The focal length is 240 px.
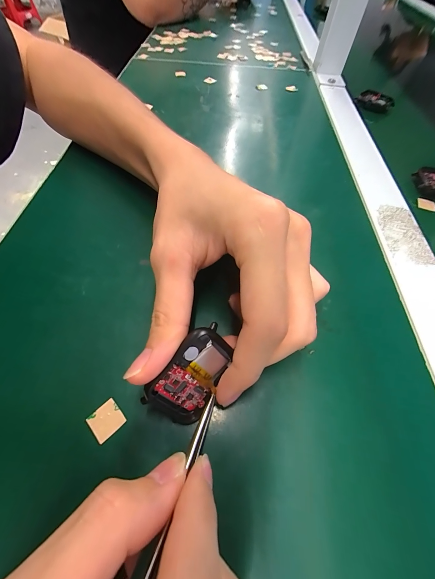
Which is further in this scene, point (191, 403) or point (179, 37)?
point (179, 37)

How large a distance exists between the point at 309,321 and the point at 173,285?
0.068m

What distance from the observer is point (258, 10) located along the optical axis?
620mm

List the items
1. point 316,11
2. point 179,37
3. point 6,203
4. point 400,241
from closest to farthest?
point 400,241 → point 179,37 → point 316,11 → point 6,203

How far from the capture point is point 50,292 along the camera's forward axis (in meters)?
0.164

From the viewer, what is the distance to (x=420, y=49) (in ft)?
4.008

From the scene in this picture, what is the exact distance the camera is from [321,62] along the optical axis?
0.368 meters

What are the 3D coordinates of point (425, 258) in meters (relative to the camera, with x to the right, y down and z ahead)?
(0.163, -0.025, 0.192)

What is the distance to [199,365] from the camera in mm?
122

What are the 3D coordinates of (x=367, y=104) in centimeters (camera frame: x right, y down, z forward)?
(21.0, -25.9, 34.2)

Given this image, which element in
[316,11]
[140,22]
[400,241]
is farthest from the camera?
[316,11]

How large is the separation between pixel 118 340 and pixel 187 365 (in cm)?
5.8

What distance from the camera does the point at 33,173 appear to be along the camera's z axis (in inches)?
56.98

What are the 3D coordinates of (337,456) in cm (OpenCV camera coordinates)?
(8.4, 11.7, 17.1)

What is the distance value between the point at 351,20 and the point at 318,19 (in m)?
0.520

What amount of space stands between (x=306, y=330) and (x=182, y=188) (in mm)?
102

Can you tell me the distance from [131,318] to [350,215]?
0.196 metres

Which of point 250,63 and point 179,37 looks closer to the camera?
point 250,63

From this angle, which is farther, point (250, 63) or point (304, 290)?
point (250, 63)

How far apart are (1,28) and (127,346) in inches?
11.96

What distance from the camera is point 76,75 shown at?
226mm

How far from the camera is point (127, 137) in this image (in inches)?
7.25

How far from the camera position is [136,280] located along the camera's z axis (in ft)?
0.567
